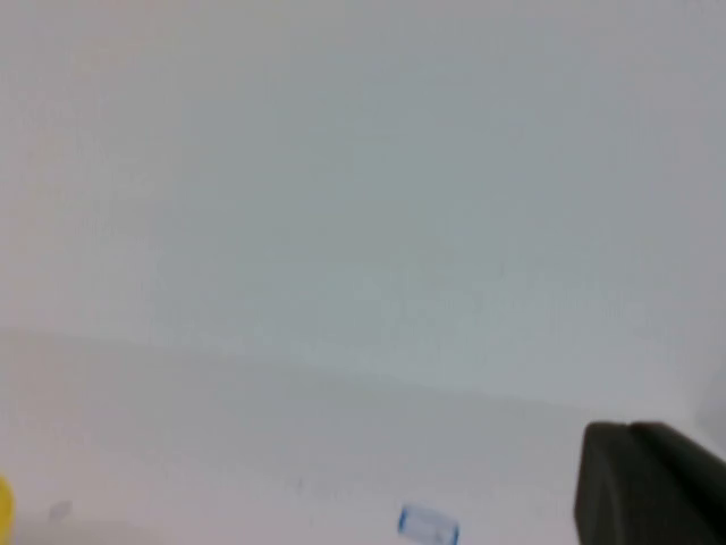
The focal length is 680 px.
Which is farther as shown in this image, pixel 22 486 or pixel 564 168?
pixel 564 168

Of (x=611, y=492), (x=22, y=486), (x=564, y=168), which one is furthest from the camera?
(x=564, y=168)

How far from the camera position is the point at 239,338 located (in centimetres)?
57.4

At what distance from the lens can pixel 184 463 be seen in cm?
45.9

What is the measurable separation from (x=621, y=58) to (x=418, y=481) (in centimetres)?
32.4

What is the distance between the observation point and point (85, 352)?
56.9 centimetres

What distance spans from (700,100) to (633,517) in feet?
1.595

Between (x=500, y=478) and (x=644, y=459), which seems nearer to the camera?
(x=644, y=459)

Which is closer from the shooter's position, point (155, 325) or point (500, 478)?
point (500, 478)

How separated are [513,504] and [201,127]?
0.342m

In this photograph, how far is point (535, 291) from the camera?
549 millimetres

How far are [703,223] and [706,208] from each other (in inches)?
0.45

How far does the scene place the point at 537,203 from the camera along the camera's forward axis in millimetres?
522

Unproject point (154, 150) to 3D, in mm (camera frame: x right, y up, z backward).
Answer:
(-148, 97, -512)

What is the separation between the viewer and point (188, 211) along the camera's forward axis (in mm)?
529

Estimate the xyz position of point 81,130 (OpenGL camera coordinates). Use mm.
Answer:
(-200, 110, -506)

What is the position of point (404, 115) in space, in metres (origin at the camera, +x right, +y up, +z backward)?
(0.037, 0.120, -0.497)

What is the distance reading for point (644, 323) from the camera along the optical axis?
559mm

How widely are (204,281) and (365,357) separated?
0.146 m

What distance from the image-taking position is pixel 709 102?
1.620 feet

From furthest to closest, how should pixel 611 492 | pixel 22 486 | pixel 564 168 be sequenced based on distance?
pixel 564 168 > pixel 22 486 > pixel 611 492

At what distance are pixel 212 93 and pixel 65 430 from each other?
0.846 ft

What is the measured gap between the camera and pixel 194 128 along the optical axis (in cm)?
50.5
